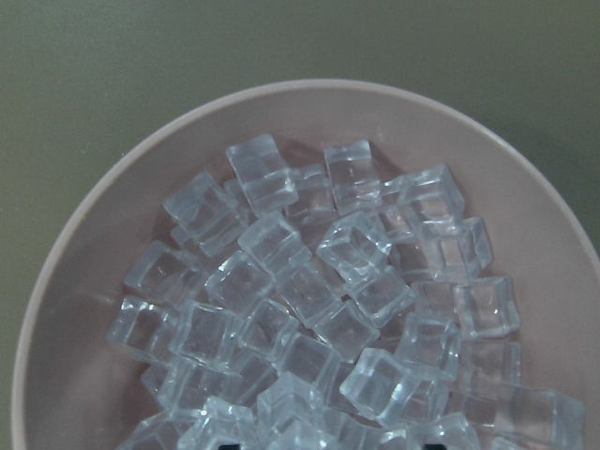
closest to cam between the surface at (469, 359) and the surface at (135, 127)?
the surface at (469, 359)
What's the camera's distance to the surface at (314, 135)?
176 mm
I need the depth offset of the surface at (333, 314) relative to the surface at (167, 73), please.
-61 mm
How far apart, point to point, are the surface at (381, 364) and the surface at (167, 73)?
195 mm
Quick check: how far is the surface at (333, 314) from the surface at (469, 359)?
61 mm
